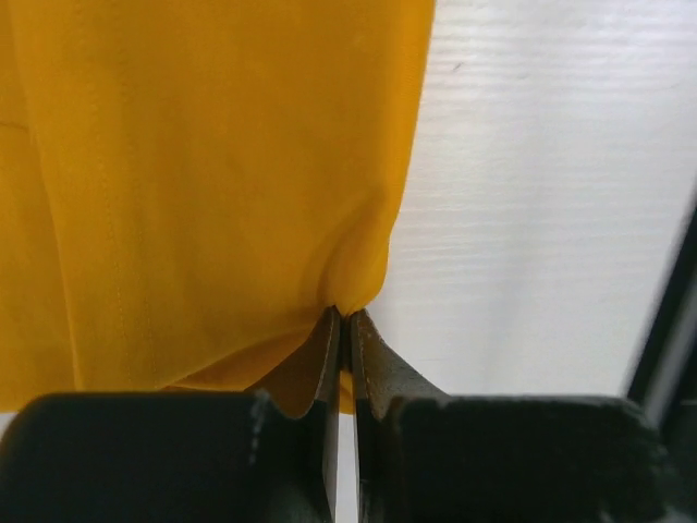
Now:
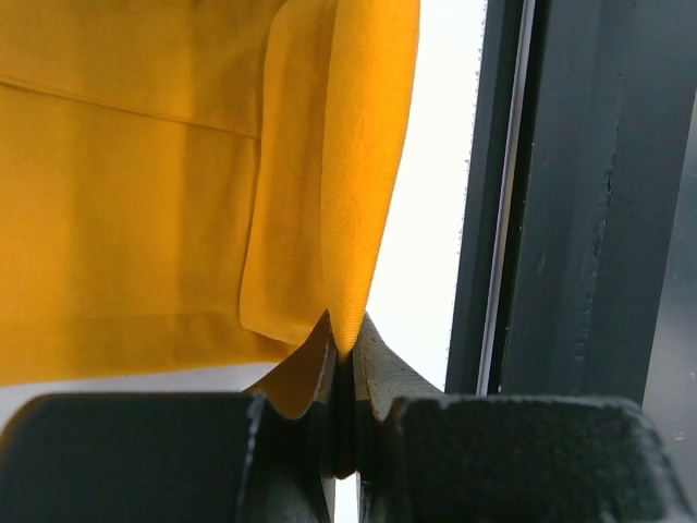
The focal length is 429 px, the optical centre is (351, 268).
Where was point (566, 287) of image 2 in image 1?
out of view
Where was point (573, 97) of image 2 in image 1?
out of view
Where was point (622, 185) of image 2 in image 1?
out of view
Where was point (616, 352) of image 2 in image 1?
out of view
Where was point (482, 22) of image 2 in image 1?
out of view
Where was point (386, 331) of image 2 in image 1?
[544, 344]
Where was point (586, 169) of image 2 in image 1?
out of view
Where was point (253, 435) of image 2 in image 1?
on the gripper
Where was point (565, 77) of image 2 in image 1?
out of view
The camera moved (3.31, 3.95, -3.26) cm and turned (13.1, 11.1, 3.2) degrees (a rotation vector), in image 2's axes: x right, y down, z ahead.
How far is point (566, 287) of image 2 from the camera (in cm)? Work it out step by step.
Same point in image 1: out of view, so can't triangulate
Depth ≈ 26.0 cm
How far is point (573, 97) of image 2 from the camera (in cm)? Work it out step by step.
Same point in image 1: out of view, so can't triangulate
Depth ≈ 24.3 cm
